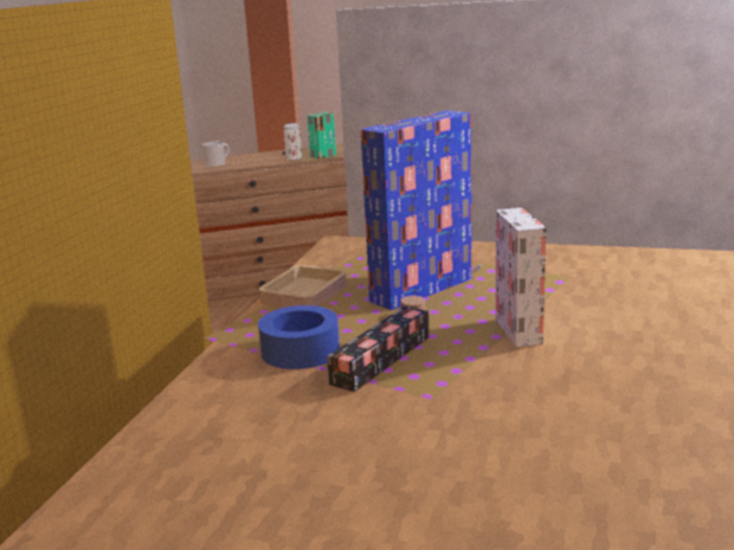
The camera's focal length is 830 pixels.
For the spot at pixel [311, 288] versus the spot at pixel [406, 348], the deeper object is the spot at pixel [311, 288].
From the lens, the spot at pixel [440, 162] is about one hundred thirty-one centimetres away.
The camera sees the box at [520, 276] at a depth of one hundred thirteen centimetres.
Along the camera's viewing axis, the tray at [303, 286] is one hundred forty-two centimetres out.
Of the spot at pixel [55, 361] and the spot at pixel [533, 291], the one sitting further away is the spot at pixel [55, 361].
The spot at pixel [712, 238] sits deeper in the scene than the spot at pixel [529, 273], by fifty-six centimetres.
